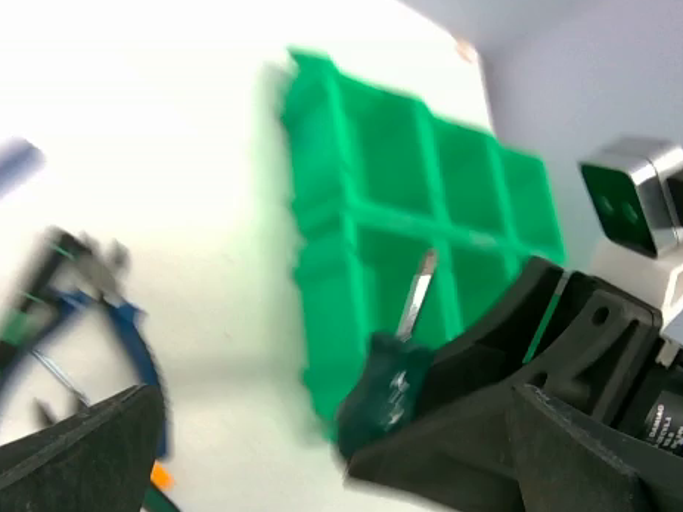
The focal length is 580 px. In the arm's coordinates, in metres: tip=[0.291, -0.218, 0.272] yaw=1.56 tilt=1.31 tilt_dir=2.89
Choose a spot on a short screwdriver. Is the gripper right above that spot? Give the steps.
Short screwdriver: at (375, 407)
Spot straight below the gripper: (38, 474)
Offset right in the picture ~ 0.070 m
Offset up in the picture ~ 0.016 m
Picture right, in the arm's axes = (cos(yaw), sin(yaw)) = (cos(1.56), sin(1.56)) = (0.011, 1.000)
Picture up, in the arm's axes = (-sin(yaw), cos(yaw)) = (-1.000, 0.011)
Move = offset right * picture right + offset up * picture up = 0.070 * (0.011, 1.000) + 0.016 * (-1.000, 0.011) = (-0.015, 0.070) m
Target = tip + move = (0.291, -0.218) + (-0.015, 0.070) = (0.276, -0.148) m
Length of the move = sqrt((-0.015)**2 + 0.070**2) = 0.072 m
Lined up (within 0.02 m)? 0.072 >= 0.02, so no
